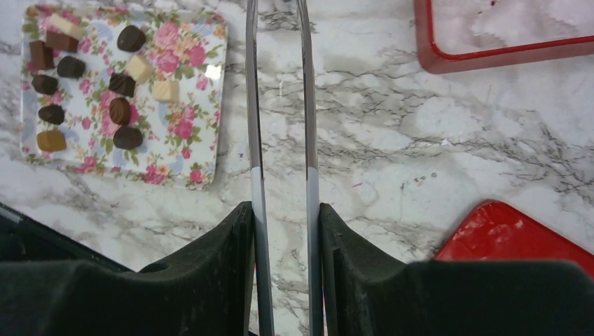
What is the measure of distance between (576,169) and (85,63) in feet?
1.946

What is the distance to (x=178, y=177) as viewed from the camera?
39.1cm

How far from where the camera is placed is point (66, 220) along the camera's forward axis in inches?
17.16

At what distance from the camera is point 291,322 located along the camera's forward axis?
0.381m

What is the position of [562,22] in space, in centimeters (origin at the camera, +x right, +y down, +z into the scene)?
(24.2, -13.6, 27.6)

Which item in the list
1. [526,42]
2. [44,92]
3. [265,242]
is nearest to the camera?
[265,242]

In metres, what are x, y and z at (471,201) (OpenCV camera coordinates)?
(0.188, 0.034, 0.329)

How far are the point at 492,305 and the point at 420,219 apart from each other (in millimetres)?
334

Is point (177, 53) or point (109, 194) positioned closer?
point (177, 53)

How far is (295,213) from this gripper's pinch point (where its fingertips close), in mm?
222

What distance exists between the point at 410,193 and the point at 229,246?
29.0 centimetres

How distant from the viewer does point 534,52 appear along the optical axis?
26.8 centimetres

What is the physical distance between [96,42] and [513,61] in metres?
0.496

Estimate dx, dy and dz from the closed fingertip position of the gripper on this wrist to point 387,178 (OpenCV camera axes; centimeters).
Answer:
(10.6, -0.9, 19.5)

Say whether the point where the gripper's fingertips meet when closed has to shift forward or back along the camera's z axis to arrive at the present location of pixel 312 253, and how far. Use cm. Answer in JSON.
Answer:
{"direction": "back", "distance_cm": 2.6}

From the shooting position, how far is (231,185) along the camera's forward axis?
1.252ft

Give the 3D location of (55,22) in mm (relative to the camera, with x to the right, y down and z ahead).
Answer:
(-311, -188, 384)

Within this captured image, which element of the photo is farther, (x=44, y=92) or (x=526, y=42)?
(x=44, y=92)

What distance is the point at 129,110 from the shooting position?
0.393 meters

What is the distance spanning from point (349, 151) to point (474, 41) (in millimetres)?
170

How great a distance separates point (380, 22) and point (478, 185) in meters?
0.208

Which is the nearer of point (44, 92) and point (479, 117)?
point (479, 117)

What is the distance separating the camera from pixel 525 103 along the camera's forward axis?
31.1 cm

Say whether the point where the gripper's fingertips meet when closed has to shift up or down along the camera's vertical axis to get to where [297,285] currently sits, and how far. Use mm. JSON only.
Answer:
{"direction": "down", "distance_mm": 124}

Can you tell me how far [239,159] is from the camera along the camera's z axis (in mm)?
376

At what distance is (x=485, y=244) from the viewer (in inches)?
12.87

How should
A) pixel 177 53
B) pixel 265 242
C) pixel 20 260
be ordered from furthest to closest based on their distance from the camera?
pixel 20 260, pixel 177 53, pixel 265 242
